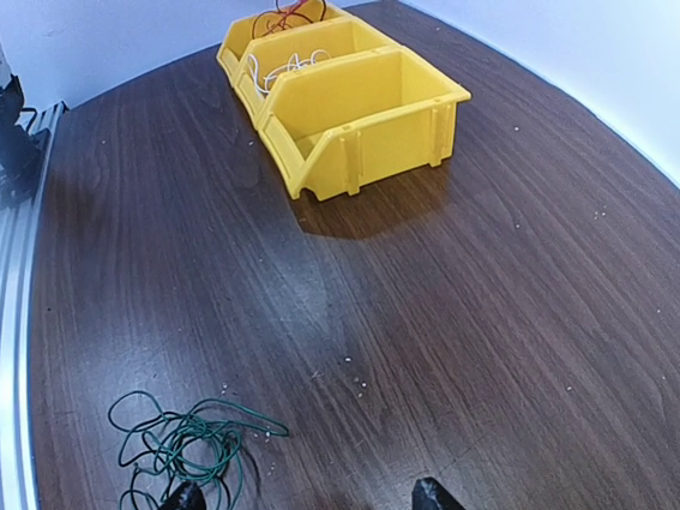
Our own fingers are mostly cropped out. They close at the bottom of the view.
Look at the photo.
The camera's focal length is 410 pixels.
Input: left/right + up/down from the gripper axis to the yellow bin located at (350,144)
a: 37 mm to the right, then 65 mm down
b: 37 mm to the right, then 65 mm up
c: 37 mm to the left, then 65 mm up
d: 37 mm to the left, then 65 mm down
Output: b
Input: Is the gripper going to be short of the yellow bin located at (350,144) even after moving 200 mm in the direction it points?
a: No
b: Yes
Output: b
